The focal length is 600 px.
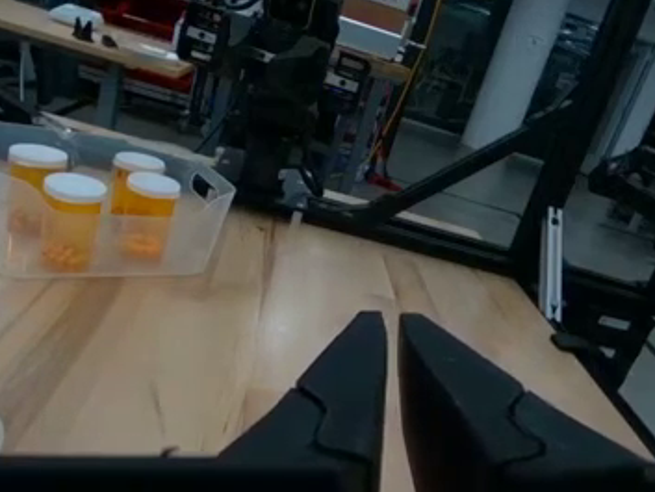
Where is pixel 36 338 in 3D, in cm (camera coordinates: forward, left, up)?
(39.0, 18.8, -6.0)

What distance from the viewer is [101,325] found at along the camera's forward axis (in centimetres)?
42.7

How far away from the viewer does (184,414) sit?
36.6cm

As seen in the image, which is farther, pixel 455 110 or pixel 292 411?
pixel 455 110

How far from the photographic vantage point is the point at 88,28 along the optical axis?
2.262 m

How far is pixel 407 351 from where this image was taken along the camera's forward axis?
9.2 centimetres

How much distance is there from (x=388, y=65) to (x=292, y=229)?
184.5 cm

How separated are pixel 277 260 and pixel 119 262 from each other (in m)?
0.176

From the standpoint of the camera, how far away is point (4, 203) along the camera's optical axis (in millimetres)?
448

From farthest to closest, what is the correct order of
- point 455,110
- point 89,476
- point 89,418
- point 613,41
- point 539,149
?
point 455,110 > point 539,149 > point 613,41 > point 89,418 > point 89,476

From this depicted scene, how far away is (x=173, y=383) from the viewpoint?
389mm

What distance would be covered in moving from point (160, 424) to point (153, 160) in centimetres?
30.1

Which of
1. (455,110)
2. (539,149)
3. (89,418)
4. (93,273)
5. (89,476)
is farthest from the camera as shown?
(455,110)

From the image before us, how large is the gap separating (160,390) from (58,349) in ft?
0.236

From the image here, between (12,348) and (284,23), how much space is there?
1.205 ft

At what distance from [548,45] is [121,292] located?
4.873 metres

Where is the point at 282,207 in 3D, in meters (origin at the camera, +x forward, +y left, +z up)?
(0.747, 0.055, 0.048)

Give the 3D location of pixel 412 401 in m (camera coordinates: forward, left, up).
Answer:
(0.089, -0.013, -0.023)

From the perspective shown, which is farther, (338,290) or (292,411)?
(338,290)

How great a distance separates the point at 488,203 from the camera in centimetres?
325.9

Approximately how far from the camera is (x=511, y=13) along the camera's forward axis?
4645 millimetres

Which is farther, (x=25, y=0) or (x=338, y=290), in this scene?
(x=25, y=0)

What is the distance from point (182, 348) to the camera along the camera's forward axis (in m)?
0.432
